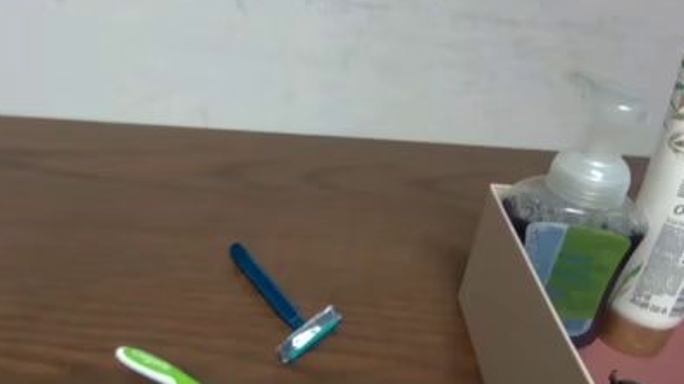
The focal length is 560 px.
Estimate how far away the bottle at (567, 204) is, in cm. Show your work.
Physical size ≈ 7.1 cm
Edge pixels: (521, 182), (639, 238)
Apparent size = √((639 − 521)² + (238 − 182)²) = 131 px
Distance from the camera = focal length × physical size / apparent size = 560 × 7.1 / 131 = 30.4 cm
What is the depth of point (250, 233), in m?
0.441
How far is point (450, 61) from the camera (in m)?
0.587
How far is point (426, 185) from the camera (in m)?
0.543
